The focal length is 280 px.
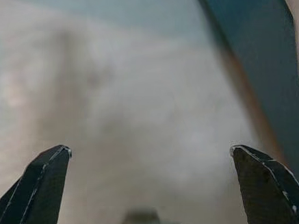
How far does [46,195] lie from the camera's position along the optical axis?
0.270ft

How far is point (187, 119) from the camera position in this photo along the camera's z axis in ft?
2.10

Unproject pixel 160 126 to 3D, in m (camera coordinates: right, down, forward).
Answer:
(0.024, 0.032, 0.628)

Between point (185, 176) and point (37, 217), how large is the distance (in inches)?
21.67

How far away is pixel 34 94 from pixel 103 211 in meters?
0.30

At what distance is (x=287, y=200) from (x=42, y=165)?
7.1 cm

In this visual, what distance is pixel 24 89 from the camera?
0.62 metres

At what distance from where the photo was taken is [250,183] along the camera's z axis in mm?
100

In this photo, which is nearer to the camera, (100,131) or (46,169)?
(46,169)

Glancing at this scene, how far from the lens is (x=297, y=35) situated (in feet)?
1.27

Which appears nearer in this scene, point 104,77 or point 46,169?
point 46,169

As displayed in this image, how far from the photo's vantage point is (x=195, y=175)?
0.61 meters

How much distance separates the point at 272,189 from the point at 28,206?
69 millimetres

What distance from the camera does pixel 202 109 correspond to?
0.65m

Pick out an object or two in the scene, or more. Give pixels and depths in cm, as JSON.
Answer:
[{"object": "pale floor", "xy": [82, 81], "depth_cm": 63.5}]

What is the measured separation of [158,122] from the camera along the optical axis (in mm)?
629

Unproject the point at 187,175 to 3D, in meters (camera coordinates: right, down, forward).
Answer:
(0.080, 0.136, 0.604)
